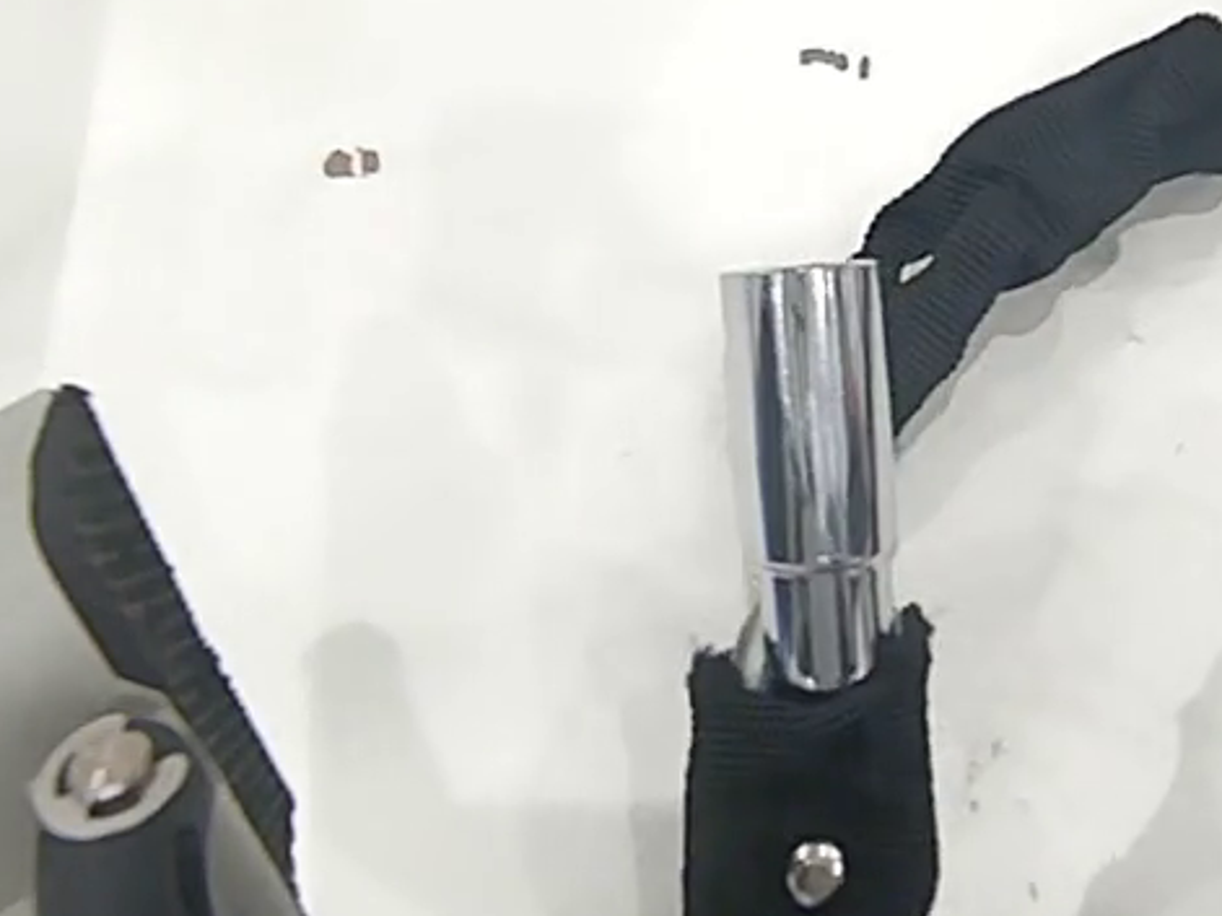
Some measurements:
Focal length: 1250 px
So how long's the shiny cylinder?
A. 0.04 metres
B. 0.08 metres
A
